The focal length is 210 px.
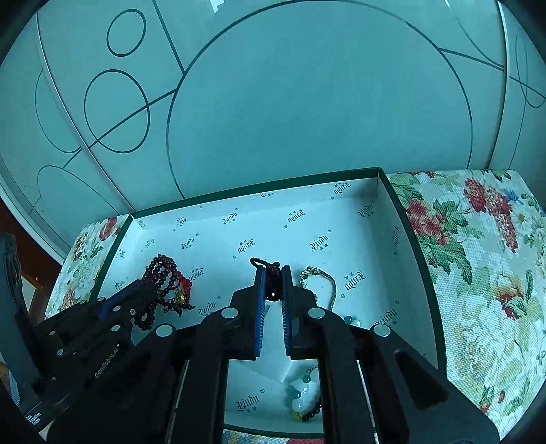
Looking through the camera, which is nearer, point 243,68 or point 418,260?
point 418,260

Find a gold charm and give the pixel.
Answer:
[180, 297]

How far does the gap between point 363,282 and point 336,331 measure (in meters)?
0.10

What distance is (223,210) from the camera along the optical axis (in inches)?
9.37

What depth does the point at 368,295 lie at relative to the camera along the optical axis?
0.14m

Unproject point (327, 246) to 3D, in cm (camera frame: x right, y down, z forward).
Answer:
(4.8, 2.3, 18.2)

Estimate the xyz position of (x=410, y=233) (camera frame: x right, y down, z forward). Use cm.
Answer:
(10.3, 1.0, 13.5)

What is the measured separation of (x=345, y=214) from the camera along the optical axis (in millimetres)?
200

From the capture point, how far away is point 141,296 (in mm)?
141

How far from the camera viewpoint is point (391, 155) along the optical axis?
248 millimetres

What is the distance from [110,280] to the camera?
203 millimetres

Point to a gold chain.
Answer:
(321, 273)

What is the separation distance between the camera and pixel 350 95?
199 millimetres

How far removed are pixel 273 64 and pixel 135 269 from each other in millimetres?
298

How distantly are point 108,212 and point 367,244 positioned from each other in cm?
54.7

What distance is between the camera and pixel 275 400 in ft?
0.35

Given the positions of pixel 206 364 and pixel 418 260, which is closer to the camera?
pixel 206 364

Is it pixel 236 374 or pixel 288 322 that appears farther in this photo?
pixel 236 374

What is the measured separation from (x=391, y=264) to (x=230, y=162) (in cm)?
24.0
